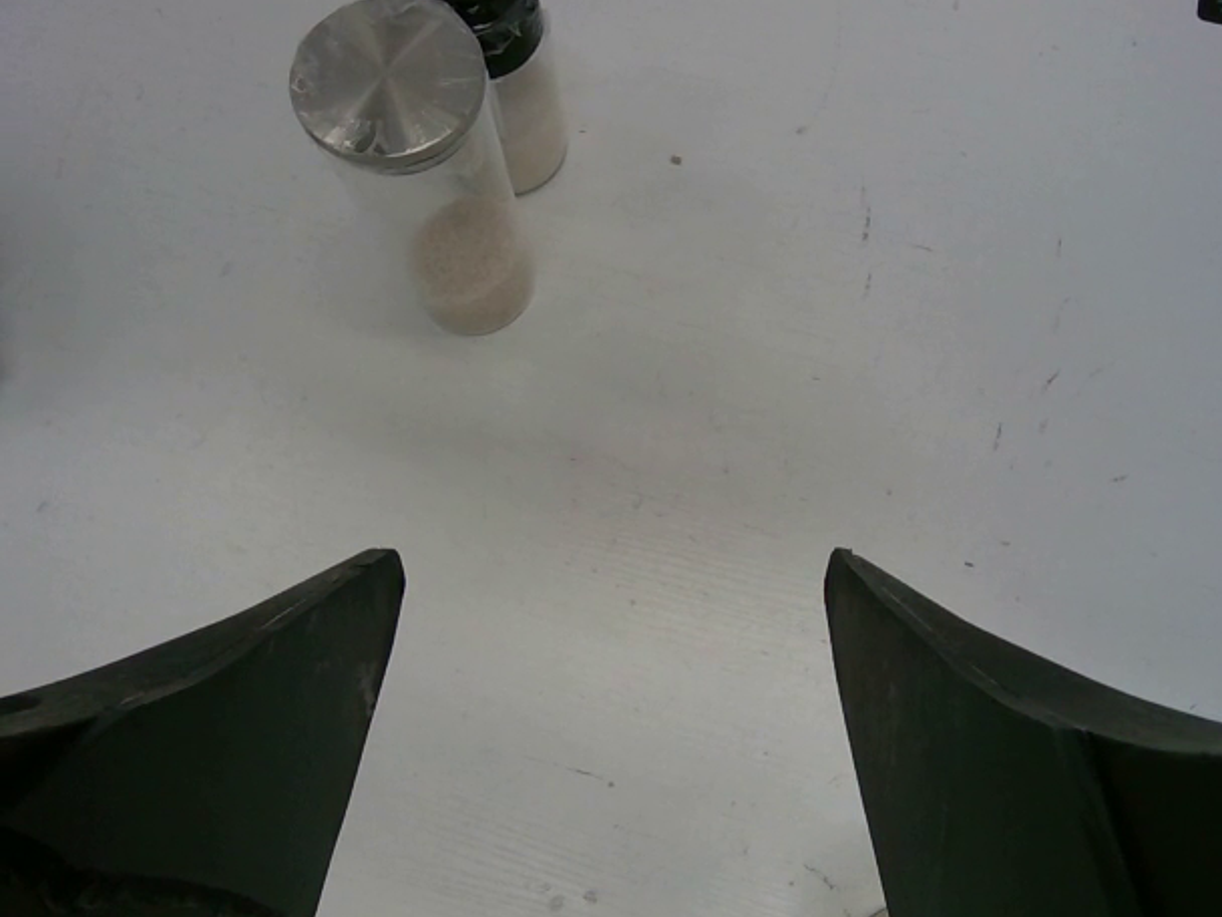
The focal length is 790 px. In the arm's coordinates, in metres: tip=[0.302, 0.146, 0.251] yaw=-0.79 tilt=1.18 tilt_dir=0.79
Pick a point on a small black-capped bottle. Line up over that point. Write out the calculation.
Small black-capped bottle: pixel (507, 19)
Where the gripper would land: (637, 659)
Gap right in the picture ≈ -0.056 m
Gap up in the picture ≈ 0.256 m
Picture right, in the arm's axes = (cos(yaw), sin(yaw)) = (cos(-0.79), sin(-0.79)) = (0.704, -0.710)
Picture up, in the arm's axes = (-sin(yaw), cos(yaw)) = (0.710, 0.704)
Move = gap right · picture right + gap up · picture up = -0.056 · (0.704, -0.710) + 0.256 · (0.710, 0.704) = (0.142, 0.220) m
Goal = tip + move = (0.302, 0.146) + (0.142, 0.220) = (0.444, 0.366) m
Length of the move = √(0.142² + 0.220²) = 0.262 m
Lined up before moving (within 0.02 m)? 0.262 ≥ 0.02, so no
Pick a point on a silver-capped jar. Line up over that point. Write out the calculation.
Silver-capped jar: pixel (390, 73)
Where the gripper would land: (637, 659)
Gap right in the picture ≈ -0.086 m
Gap up in the picture ≈ 0.188 m
Picture right, in the arm's axes = (cos(yaw), sin(yaw)) = (cos(-0.79), sin(-0.79)) = (0.704, -0.710)
Picture up, in the arm's axes = (-sin(yaw), cos(yaw)) = (0.710, 0.704)
Move = gap right · picture right + gap up · picture up = -0.086 · (0.704, -0.710) + 0.188 · (0.710, 0.704) = (0.073, 0.193) m
Goal = tip + move = (0.302, 0.146) + (0.073, 0.193) = (0.375, 0.339) m
Length of the move = √(0.073² + 0.193²) = 0.206 m
Lined up before moving (within 0.02 m)? 0.206 ≥ 0.02, so no
